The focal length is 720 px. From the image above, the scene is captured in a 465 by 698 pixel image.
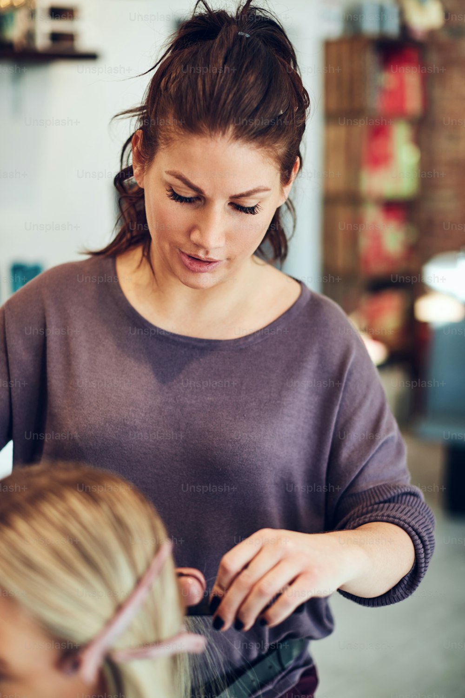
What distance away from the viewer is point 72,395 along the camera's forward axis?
123 centimetres

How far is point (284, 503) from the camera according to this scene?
1.24m

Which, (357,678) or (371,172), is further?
(371,172)

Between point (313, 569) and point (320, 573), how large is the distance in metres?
0.01

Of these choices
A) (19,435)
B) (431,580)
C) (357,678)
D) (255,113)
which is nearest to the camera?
(255,113)

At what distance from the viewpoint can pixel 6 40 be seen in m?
2.48

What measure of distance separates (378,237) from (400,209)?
0.35m

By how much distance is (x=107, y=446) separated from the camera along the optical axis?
1206 millimetres

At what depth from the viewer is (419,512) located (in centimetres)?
116

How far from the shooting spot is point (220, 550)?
3.96 feet

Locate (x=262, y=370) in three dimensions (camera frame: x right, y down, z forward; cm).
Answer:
(5, 4, 125)

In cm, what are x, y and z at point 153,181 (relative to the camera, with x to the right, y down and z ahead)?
(-12, -26, 112)

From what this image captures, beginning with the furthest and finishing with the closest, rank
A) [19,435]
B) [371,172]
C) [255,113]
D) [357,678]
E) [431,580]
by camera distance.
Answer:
[371,172], [431,580], [357,678], [19,435], [255,113]

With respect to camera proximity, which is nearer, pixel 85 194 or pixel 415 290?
pixel 85 194

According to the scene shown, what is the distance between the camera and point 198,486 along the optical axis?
1.20 m

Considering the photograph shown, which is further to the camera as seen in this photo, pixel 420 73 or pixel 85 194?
pixel 420 73

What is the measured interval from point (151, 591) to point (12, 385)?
59 cm

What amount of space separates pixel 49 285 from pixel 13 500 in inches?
22.6

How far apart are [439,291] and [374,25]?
178cm

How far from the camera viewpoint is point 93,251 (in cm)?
139

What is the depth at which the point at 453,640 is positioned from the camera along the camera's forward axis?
2.79 meters

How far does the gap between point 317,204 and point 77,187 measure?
6.51 feet

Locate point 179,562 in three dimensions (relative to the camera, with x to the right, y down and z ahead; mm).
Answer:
(-89, 362, 1226)
